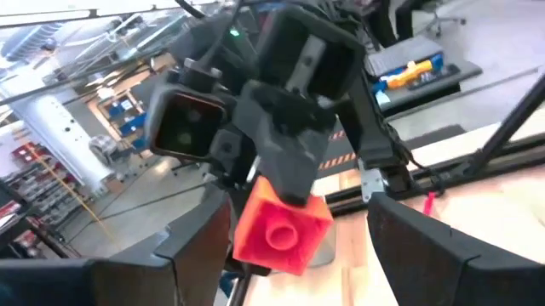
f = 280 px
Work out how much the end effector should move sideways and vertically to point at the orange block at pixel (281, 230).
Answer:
left by 8mm, down by 8mm
